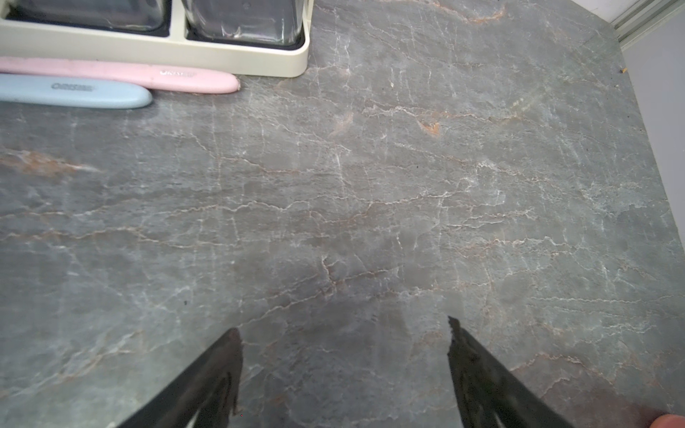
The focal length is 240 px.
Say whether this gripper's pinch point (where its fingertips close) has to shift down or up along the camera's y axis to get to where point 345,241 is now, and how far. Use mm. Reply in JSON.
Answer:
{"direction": "up", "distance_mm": 31}

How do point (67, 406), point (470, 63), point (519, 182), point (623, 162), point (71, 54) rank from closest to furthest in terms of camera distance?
point (67, 406), point (71, 54), point (519, 182), point (470, 63), point (623, 162)

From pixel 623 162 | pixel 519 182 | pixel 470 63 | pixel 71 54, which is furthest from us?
pixel 623 162

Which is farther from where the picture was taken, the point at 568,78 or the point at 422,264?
the point at 568,78

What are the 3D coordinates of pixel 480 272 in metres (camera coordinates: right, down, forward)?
(0.099, 0.043, 0.174)

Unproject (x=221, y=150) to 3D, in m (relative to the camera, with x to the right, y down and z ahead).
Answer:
(-0.075, -0.033, 0.147)

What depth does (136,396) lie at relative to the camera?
0.105 meters

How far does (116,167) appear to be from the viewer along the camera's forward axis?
12.9 cm

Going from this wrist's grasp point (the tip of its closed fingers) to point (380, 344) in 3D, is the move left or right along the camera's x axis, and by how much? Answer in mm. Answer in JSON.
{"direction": "right", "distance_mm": 21}

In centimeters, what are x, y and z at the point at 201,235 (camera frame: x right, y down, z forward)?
(-7.8, 1.4, 13.0)

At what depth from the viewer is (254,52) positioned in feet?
0.502

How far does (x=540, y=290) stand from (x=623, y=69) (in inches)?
14.98

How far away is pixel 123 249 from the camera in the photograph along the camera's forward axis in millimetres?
119

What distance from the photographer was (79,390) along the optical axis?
10.1 cm

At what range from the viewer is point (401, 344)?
143 mm

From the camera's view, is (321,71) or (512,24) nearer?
(321,71)

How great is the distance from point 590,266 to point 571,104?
0.177 m

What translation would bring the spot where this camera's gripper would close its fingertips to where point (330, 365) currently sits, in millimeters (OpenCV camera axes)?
(-8, 29, 35)

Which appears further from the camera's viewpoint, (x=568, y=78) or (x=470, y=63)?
(x=568, y=78)

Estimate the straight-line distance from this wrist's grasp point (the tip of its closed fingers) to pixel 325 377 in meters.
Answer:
0.047

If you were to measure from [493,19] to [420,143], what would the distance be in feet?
0.688

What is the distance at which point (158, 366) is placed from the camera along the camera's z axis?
4.34 inches

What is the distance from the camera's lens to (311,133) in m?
0.168

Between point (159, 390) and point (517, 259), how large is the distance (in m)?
0.236

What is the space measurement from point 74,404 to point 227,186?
0.107 meters

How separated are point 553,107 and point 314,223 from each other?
0.293 meters

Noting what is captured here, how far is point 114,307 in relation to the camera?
0.112 m
